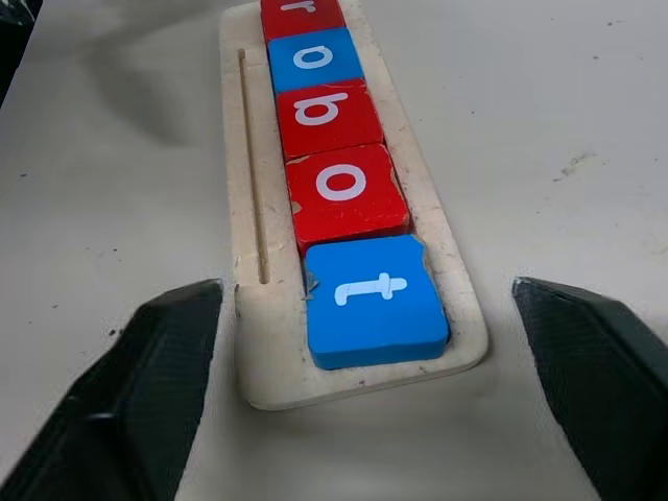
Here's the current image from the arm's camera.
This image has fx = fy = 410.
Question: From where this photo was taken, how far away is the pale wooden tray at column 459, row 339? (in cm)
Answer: About 9.8 cm.

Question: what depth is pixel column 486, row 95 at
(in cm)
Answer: It's 14.4 cm away.

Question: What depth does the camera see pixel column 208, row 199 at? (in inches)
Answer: The camera is 5.2 in from pixel column 208, row 199.

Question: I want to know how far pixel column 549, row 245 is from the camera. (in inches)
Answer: 4.4 in from the camera.

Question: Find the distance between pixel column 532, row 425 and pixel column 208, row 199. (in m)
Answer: Around 0.108 m, point to point.

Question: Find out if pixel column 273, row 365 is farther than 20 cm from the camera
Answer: no

